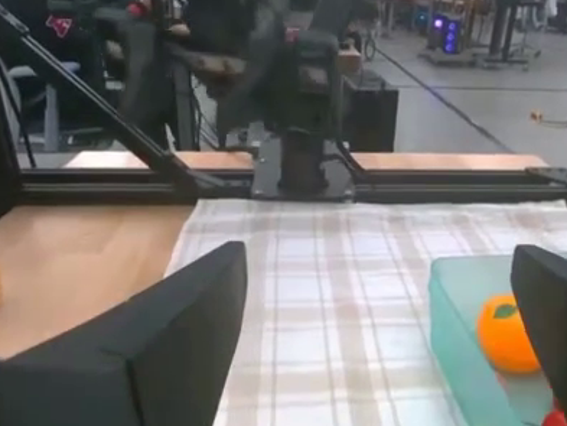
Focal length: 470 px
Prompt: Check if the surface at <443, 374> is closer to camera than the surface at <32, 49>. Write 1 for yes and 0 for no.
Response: 1

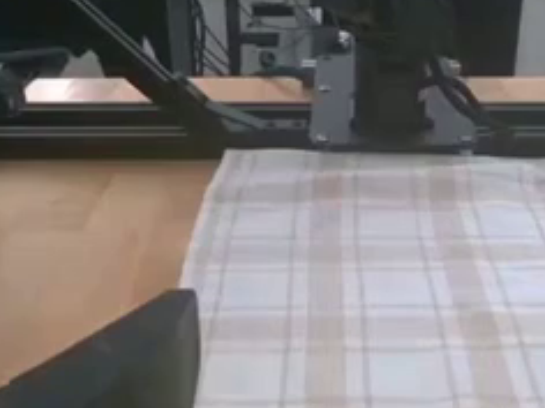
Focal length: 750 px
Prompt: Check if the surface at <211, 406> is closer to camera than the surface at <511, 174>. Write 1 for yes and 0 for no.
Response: 1

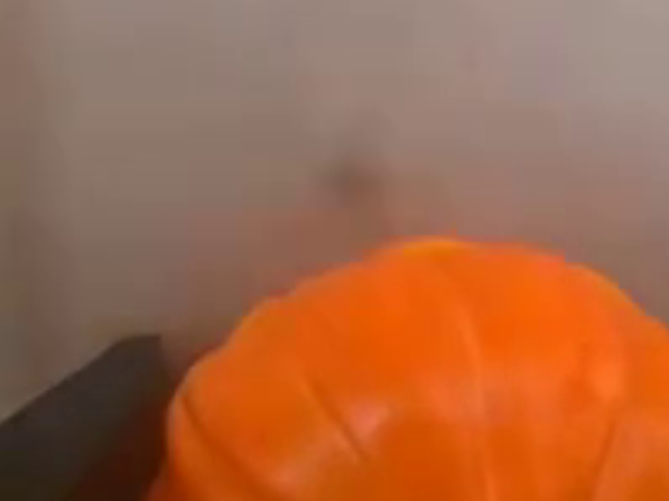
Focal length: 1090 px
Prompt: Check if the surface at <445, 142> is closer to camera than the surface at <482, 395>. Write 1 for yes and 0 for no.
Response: 0

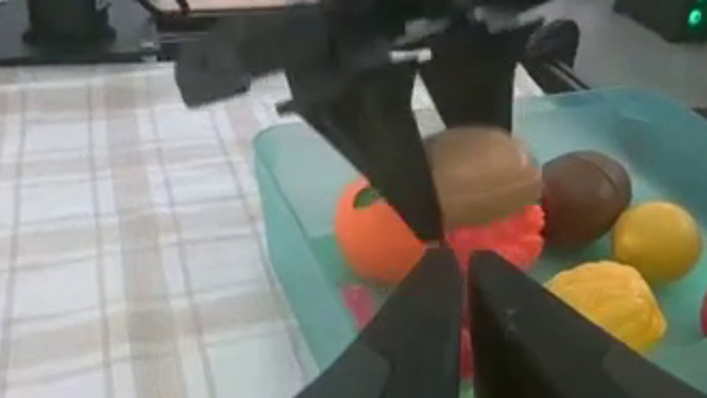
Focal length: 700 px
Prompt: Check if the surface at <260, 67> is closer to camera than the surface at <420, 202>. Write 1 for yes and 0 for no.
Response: 1

